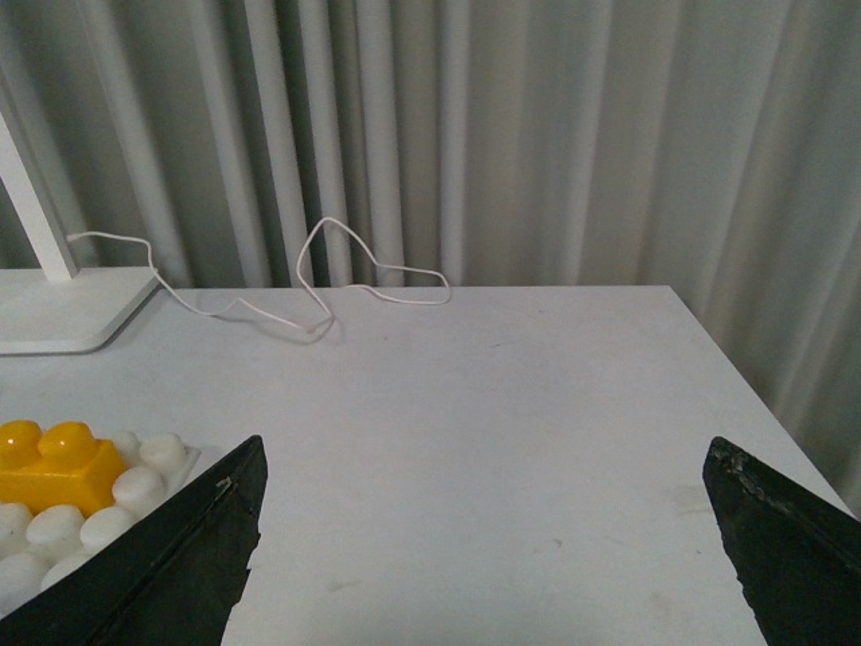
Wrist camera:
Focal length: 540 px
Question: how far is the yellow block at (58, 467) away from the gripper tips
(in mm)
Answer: 297 mm.

